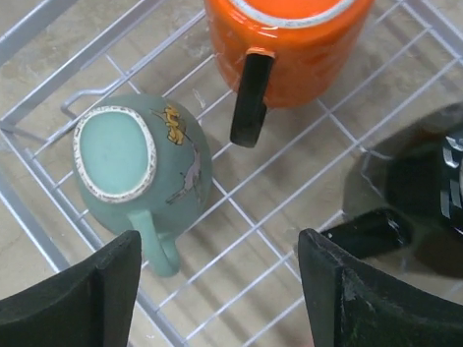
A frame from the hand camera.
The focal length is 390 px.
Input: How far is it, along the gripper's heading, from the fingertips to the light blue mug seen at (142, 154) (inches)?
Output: 2.1 in
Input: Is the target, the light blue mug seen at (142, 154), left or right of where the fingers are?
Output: left
